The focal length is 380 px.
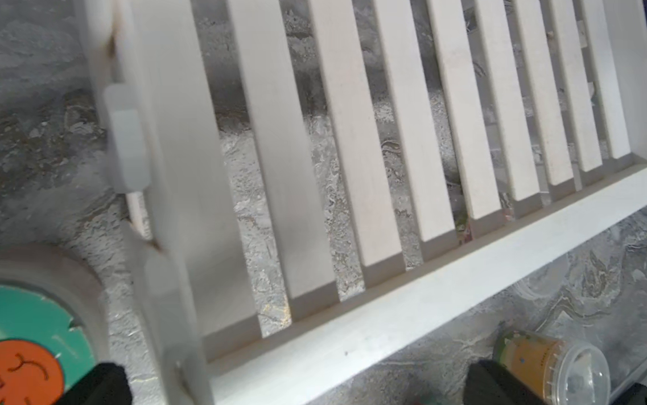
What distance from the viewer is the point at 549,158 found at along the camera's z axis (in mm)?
207

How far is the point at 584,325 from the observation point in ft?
1.51

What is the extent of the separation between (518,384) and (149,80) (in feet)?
0.39

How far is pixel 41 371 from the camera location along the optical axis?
135 millimetres

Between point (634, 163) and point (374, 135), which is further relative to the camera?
point (634, 163)

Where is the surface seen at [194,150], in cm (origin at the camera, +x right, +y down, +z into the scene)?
(-4.0, -1.6, 11.5)

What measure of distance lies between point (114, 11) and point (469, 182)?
0.499 ft

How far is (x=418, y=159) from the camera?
163 mm

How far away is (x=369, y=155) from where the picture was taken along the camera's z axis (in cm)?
15.0

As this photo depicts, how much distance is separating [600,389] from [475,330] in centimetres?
10.5

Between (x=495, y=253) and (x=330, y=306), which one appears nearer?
(x=330, y=306)

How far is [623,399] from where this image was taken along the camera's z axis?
0.49 metres

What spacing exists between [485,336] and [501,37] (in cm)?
28.2

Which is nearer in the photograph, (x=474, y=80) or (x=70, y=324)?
(x=70, y=324)

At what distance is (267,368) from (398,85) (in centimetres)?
11.1

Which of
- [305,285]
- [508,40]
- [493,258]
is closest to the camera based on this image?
[305,285]

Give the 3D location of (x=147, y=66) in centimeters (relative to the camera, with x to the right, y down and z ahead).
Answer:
(-5.2, -3.8, 10.7)

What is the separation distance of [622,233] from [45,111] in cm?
60.7

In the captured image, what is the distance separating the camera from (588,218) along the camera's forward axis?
0.21 m

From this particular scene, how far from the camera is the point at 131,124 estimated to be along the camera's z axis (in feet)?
0.24

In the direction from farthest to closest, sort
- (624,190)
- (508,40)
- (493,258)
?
1. (624,190)
2. (508,40)
3. (493,258)

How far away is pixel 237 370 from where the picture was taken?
0.11m

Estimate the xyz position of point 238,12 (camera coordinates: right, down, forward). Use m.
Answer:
(-0.028, -0.059, 0.121)
